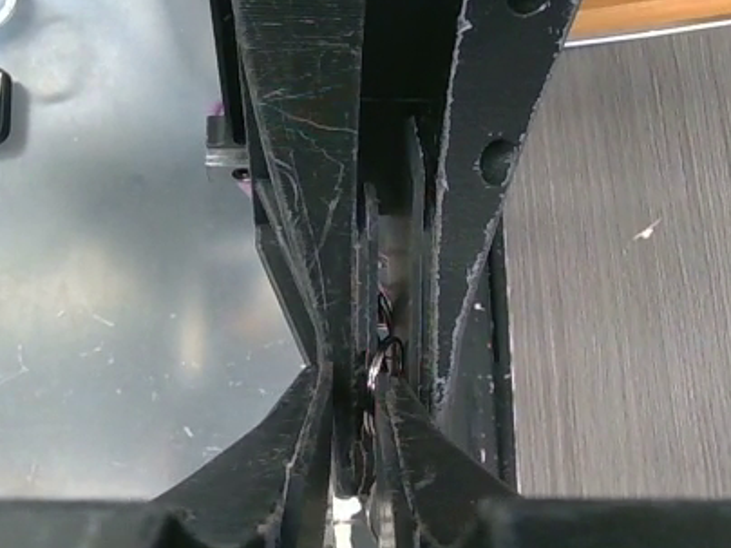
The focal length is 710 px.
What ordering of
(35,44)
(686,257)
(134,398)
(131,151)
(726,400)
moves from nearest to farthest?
(726,400) < (686,257) < (134,398) < (131,151) < (35,44)

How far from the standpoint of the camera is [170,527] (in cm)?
3.6

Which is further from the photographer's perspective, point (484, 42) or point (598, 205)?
point (598, 205)

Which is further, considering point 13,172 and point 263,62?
point 13,172

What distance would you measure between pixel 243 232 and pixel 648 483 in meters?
0.348

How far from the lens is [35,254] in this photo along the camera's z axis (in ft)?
1.989

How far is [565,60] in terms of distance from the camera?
55.0cm

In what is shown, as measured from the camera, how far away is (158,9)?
65.3cm

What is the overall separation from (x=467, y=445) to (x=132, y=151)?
0.375 metres

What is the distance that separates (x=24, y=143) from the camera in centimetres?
64.3

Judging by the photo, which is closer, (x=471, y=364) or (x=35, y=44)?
(x=471, y=364)

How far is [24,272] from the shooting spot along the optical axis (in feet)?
1.981

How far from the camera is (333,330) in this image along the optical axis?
0.479 feet

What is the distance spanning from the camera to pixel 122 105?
63.1 cm

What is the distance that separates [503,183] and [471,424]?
1.221ft

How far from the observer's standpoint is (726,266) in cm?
48.1

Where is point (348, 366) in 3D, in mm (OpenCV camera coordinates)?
(-4, 19, 148)

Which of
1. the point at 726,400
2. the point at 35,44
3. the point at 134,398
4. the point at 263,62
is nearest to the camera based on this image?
the point at 263,62

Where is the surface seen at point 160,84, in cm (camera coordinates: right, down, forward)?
(-18.1, -16.7, 62.8)

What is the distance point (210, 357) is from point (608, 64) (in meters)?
0.377

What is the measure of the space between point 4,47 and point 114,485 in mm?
435

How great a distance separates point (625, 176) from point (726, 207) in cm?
7.1

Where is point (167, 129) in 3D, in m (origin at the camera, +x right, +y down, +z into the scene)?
(-0.170, -0.124, 0.613)
